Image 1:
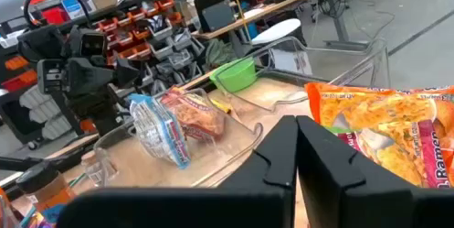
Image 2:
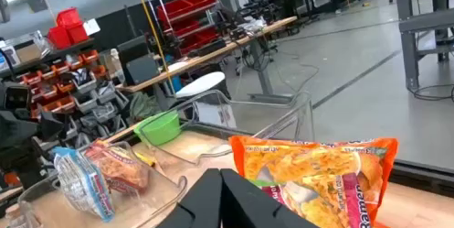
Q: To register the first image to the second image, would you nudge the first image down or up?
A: down
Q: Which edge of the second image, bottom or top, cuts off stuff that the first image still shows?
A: bottom
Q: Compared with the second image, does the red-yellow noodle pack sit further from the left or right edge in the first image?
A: left
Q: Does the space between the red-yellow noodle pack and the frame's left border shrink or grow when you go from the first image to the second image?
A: shrink
